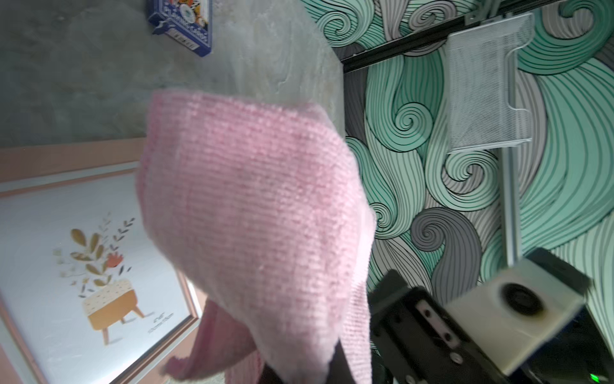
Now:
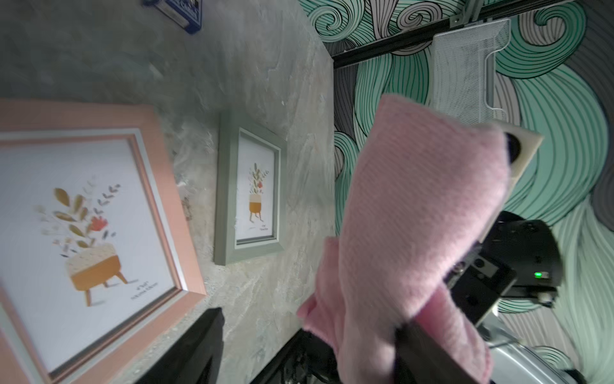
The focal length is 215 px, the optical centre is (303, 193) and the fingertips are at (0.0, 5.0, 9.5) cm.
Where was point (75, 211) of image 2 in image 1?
[92, 250]
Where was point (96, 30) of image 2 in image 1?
[109, 64]
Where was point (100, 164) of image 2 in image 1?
[114, 200]
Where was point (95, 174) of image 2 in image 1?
[110, 211]
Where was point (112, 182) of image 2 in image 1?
[126, 216]
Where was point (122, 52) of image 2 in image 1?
[134, 83]
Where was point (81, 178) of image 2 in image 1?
[96, 216]
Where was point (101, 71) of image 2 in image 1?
[114, 104]
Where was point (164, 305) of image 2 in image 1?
[181, 336]
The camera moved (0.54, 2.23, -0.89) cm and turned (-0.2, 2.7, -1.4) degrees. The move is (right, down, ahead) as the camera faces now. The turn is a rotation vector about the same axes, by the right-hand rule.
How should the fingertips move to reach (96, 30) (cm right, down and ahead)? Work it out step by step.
Match in image 1: (109, 64)
Lens distortion: small, but non-square pixels can throw off triangulation
Depth ≈ 17.7 cm
Right of the camera ≈ -17.1 cm
Down from the camera ≈ -12.6 cm
From the fingertips = (right, down, depth) − fingertips = (-17.1, -12.6, 17.7) − (0.0, 5.0, 9.5) = (-17.1, -17.6, 8.2) cm
Between the fingers? no
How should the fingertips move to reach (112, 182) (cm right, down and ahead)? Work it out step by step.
Match in image 1: (126, 216)
Lens distortion: small, but non-square pixels can throw off triangulation
Depth ≈ 18.0 cm
Right of the camera = (x − centre x) × depth / focal length = (112 − 303) × 18.0 / 215 = -16.0 cm
Down from the camera = (y − centre y) × depth / focal length = (182 − 193) × 18.0 / 215 = -0.9 cm
From the fingertips = (right, down, depth) − fingertips = (-16.0, -0.9, 18.0) − (0.0, 5.0, 9.5) = (-16.0, -5.9, 8.5) cm
Between the fingers? no
